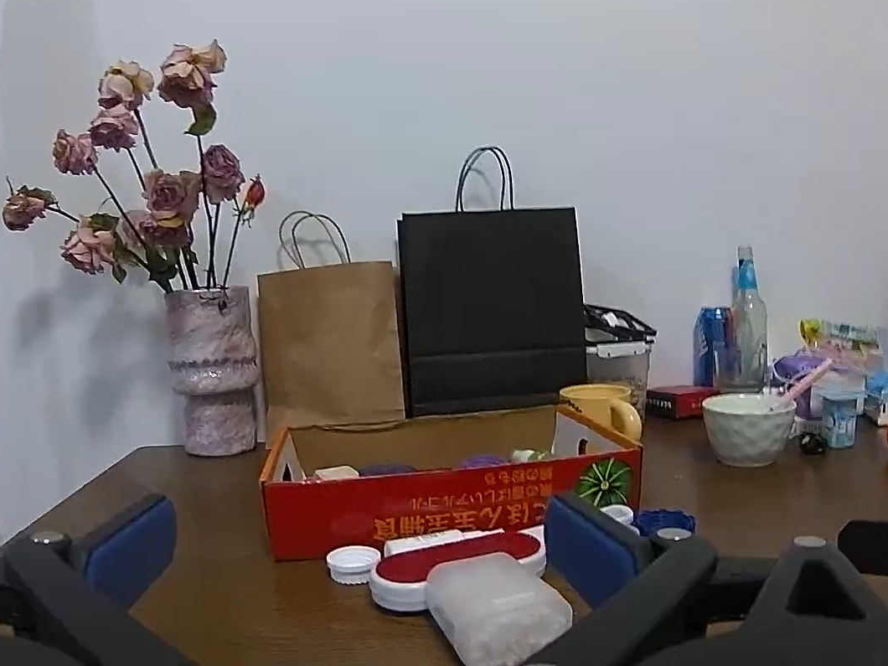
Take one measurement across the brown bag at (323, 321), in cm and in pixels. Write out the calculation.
Physical size ≈ 20.6 cm
Opposite edges: (258, 327), (396, 316)
Size in the image = √((396 − 258)² + (327 − 316)²) = 138 px
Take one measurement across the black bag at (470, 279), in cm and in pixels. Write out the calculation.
Physical size ≈ 25.4 cm
Opposite edges: (400, 286), (579, 270)
Size in the image = √((579 − 400)² + (286 − 270)²) = 180 px
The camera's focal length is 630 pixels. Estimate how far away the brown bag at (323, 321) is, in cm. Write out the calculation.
Distance from the camera = focal length × physical size / size in the image = 630 × 20.6 / 138 = 94.0 cm
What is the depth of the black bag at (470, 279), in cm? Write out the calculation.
Distance from the camera = focal length × physical size / size in the image = 630 × 25.4 / 180 = 88.9 cm
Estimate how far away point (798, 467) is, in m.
0.573
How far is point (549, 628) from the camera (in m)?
0.312
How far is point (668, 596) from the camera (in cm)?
7.5
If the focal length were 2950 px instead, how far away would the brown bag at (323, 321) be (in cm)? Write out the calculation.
Distance from the camera = focal length × physical size / size in the image = 2950 × 20.6 / 138 = 440.4 cm
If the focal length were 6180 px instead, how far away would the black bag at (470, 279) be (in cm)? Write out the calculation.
Distance from the camera = focal length × physical size / size in the image = 6180 × 25.4 / 180 = 872.1 cm
